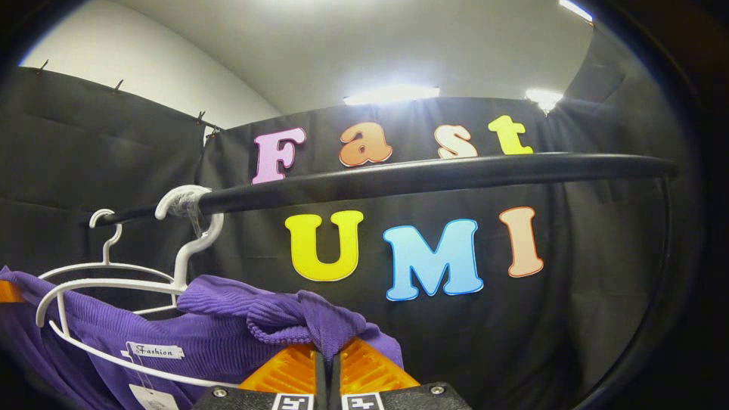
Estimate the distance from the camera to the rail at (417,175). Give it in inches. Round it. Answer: 5 in
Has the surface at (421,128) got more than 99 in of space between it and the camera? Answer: no
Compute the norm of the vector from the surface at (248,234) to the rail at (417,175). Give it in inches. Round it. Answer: 42 in
